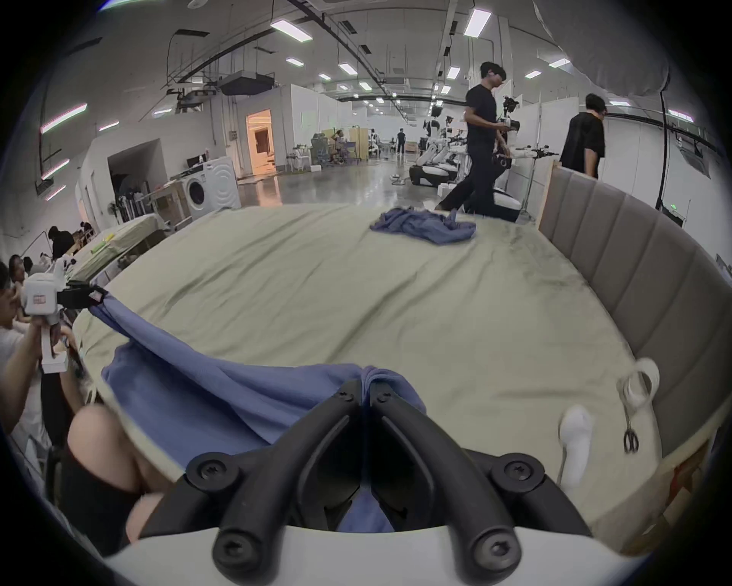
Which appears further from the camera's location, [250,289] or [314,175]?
[314,175]

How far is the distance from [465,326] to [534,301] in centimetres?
23.0

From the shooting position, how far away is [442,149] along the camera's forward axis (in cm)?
319.1

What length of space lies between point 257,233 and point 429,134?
12.343 feet

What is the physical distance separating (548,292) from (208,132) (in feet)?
29.482

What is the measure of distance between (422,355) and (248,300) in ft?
1.238

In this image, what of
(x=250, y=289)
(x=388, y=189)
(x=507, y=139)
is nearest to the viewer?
(x=250, y=289)

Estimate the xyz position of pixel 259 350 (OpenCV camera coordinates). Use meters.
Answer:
(-0.184, 0.098, 0.336)

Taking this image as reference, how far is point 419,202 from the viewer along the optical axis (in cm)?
273.3

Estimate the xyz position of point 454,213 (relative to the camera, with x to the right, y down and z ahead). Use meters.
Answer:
(0.319, -0.286, 0.712)

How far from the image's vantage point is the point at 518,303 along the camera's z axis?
0.420 metres

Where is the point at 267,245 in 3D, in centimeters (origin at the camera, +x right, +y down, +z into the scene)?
(-32.4, -15.7, 65.8)

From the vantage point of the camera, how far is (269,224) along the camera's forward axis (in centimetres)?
82.2

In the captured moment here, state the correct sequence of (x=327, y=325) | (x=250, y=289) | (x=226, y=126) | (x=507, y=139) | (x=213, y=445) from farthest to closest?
1. (x=226, y=126)
2. (x=507, y=139)
3. (x=250, y=289)
4. (x=327, y=325)
5. (x=213, y=445)

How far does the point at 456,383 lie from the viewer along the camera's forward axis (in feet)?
0.949

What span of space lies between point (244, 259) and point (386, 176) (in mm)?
4530

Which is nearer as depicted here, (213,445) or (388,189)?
(213,445)

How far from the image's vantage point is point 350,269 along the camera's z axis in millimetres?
530

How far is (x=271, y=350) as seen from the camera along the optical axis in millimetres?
338

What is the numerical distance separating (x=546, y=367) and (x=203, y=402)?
569 mm

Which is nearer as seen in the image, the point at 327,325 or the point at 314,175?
the point at 327,325

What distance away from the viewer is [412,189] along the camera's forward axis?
336.5 cm

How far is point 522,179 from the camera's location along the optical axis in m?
2.593
